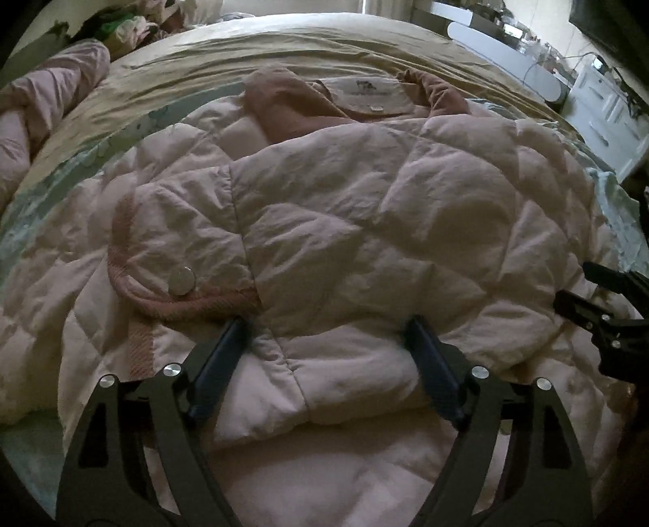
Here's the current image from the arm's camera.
**Question:** What's the distance to the silver snap at (182,279) from the camera position (cm)? Return JSON.
**Answer:** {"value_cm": 10.3}

**Question:** What's the distance to the pale pink quilted puffer jacket at (365,211) from the camera position (cm)? Return JSON.
**Answer:** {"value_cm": 11.1}

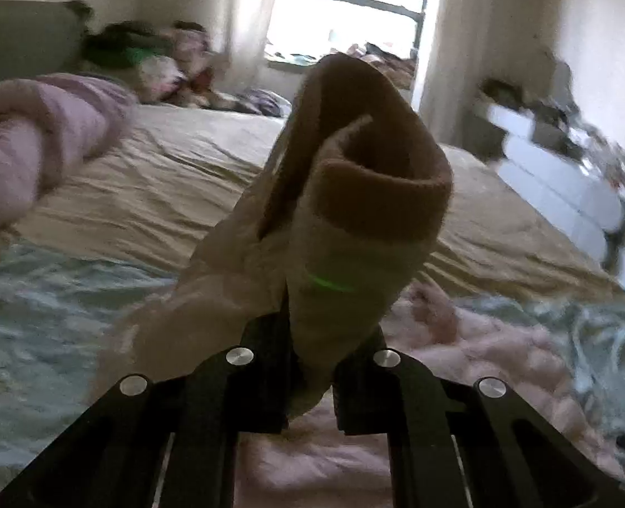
**Question:** What's the distance to the surface at (504,341) from the camera position (cm)? Return JSON.
**Answer:** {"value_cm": 42.2}

**Question:** What's the distance to the surface at (220,6) from the camera position (cm)? Return JSON.
**Answer:** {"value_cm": 189.5}

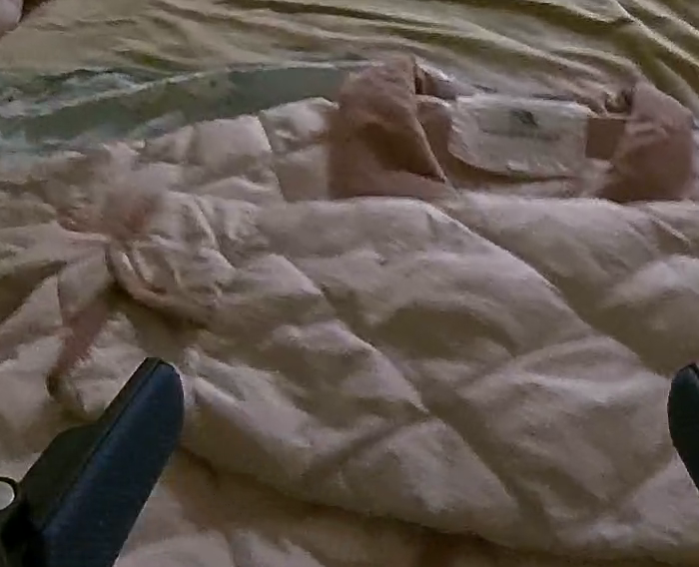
**Question:** What's the distance to the surface at (9,442) from the camera position (cm)? Return JSON.
**Answer:** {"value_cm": 26.4}

**Question:** What's the distance to the surface at (374,261) from the camera position (cm)? Return JSON.
**Answer:** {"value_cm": 28.9}

